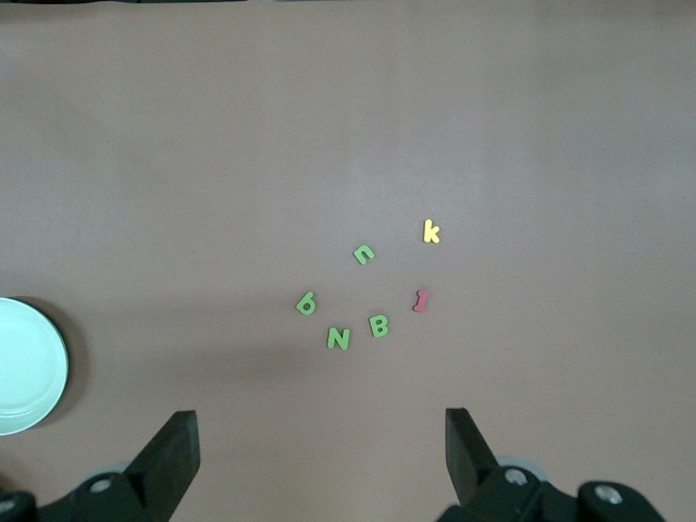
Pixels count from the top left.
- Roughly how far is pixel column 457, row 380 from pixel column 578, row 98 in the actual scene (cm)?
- Just about 46.4 centimetres.
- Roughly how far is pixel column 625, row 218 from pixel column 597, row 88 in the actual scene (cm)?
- Just about 20.1 centimetres.
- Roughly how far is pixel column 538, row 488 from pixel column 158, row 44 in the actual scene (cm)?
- Just about 70.2 centimetres.
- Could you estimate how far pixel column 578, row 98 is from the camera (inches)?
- Approximately 24.7 inches.
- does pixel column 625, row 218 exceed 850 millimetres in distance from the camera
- no
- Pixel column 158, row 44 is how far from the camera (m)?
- The camera is 0.602 metres from pixel column 158, row 44.
